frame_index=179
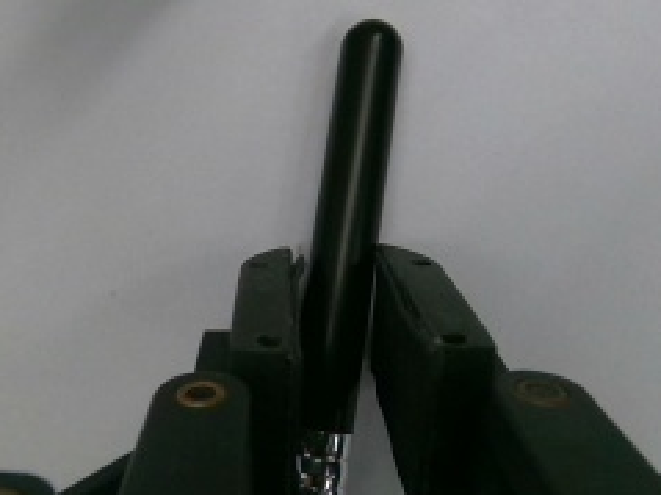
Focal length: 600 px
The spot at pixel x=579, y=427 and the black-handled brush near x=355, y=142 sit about 2 inches from each other.
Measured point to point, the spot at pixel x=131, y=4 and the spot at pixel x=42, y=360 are 3 inches apart.
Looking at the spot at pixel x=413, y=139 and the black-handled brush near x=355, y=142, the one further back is the spot at pixel x=413, y=139.
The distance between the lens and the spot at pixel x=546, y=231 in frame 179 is 5 inches.
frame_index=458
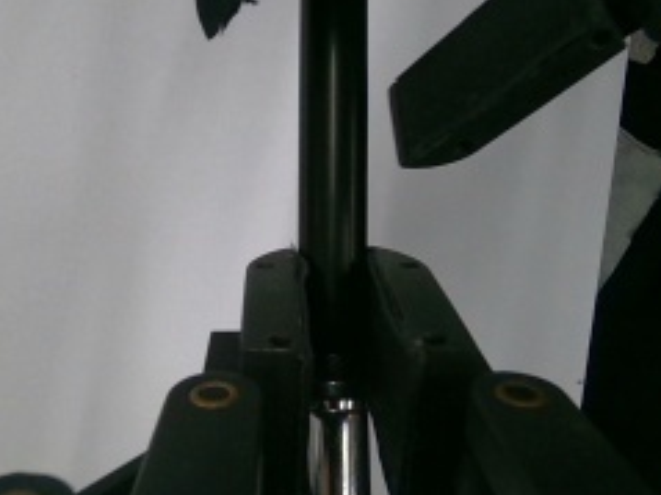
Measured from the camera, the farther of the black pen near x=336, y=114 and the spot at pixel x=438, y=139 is the spot at pixel x=438, y=139.
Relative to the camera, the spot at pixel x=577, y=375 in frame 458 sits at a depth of 8 inches.
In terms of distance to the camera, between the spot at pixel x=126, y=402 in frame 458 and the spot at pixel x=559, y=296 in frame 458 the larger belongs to the spot at pixel x=559, y=296 in frame 458.
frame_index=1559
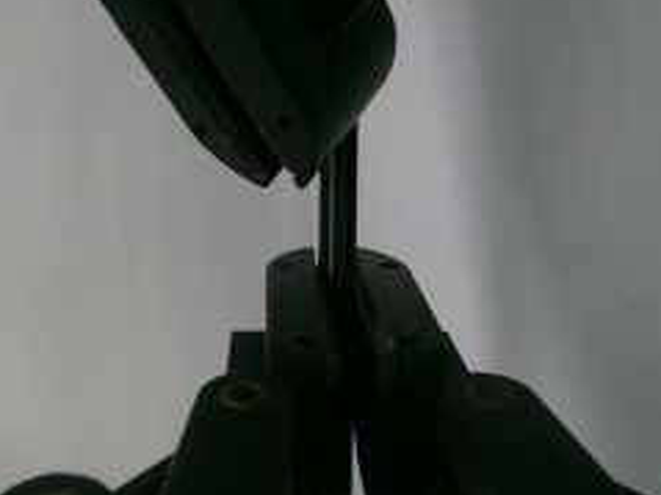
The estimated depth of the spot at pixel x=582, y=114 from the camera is 6 inches.
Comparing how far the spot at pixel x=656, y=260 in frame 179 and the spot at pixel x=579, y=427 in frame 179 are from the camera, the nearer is the spot at pixel x=579, y=427 in frame 179.
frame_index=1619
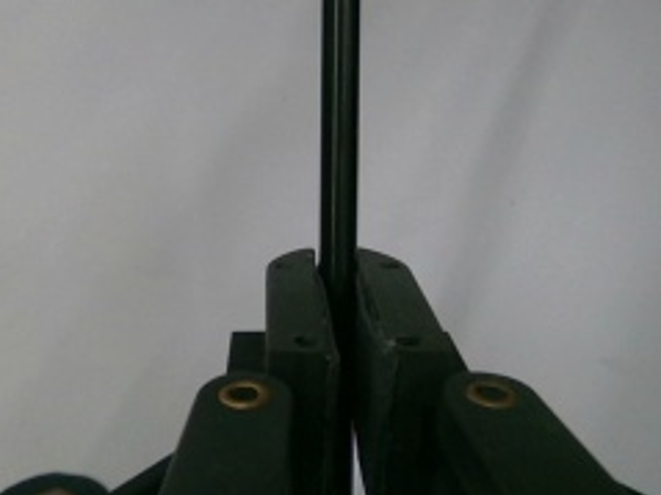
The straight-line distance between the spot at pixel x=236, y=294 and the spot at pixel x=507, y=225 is 3 inches.
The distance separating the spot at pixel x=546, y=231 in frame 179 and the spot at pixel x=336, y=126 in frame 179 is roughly 2 inches.
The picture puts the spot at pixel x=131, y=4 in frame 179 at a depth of 5 inches.
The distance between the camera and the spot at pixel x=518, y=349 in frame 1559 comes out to 6 inches.
